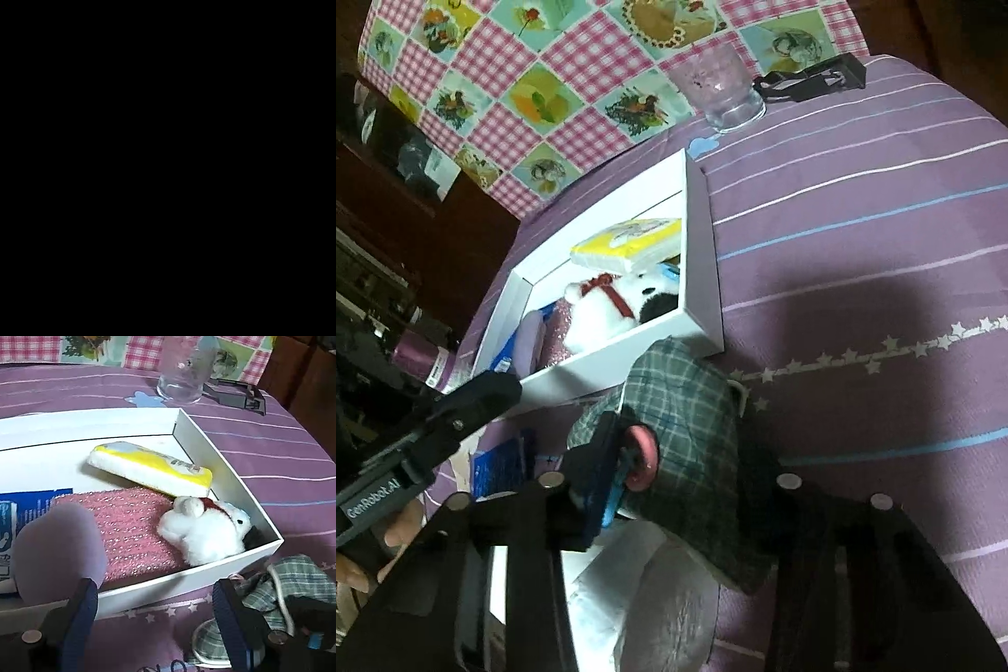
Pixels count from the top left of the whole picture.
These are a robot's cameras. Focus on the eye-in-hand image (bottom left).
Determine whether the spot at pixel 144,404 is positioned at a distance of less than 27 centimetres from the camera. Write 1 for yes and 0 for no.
0
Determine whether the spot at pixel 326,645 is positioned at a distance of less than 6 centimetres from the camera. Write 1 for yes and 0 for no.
0
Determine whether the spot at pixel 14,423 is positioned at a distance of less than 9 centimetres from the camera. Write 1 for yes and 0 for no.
0
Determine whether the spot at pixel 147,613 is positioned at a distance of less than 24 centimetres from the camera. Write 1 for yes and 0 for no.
1
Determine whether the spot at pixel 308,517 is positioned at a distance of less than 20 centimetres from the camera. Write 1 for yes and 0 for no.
0
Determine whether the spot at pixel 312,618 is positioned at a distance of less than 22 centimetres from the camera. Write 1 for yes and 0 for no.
1
